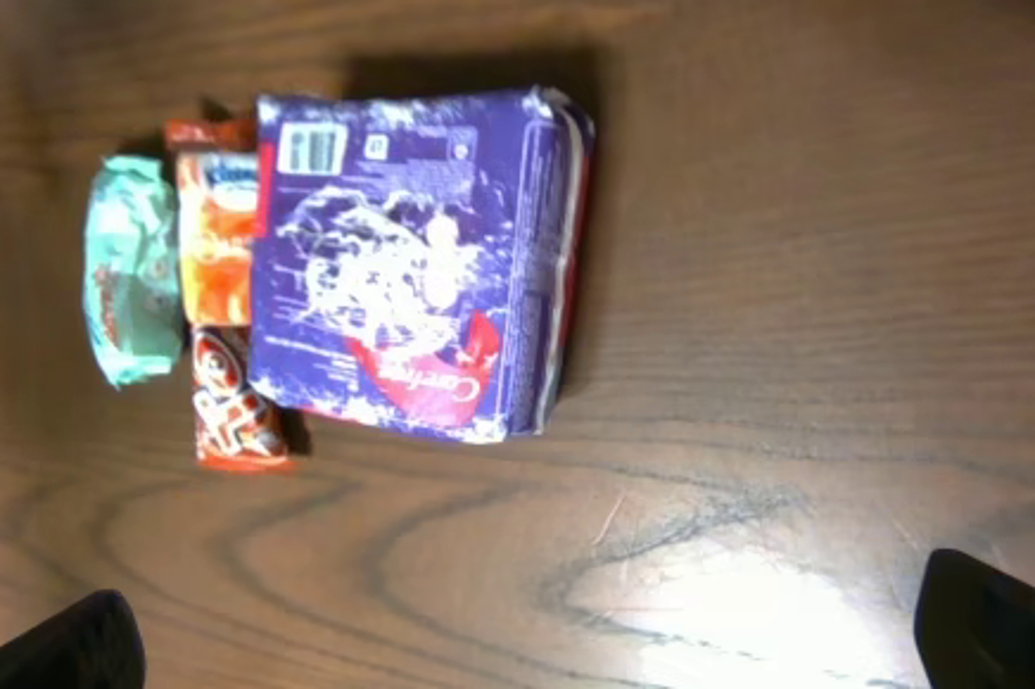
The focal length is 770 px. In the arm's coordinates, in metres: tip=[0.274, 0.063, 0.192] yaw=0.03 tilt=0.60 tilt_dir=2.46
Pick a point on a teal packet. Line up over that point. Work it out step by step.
Teal packet: pixel (129, 286)
Where the gripper would land: (771, 428)
Offset right in the image ≈ -0.296 m
Offset up in the image ≈ 0.053 m
Image right, in the arm's axes = (cos(yaw), sin(yaw)) = (cos(0.03), sin(0.03)) = (1.000, 0.030)
Image up, in the arm's axes = (-sin(yaw), cos(yaw)) = (-0.030, 1.000)
Move = offset right × image right + offset up × image up = -0.296 × (1.000, 0.030) + 0.053 × (-0.030, 1.000) = (-0.298, 0.044) m
New position = tip + move = (0.274, 0.063) + (-0.298, 0.044) = (-0.024, 0.107) m
Length of the move = √((-0.298)² + 0.044²) = 0.301 m
Already lined up (within 0.02 m)? 0.301 ≥ 0.02, so no
